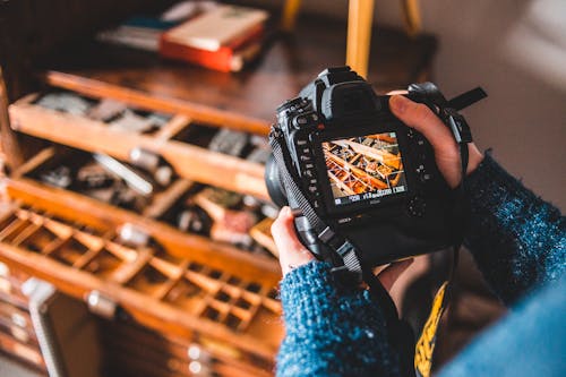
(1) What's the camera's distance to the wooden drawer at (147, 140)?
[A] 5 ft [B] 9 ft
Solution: A
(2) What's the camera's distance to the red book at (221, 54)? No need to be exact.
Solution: 5 ft
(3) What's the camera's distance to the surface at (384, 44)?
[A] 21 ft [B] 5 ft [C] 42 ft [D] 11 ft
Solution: B
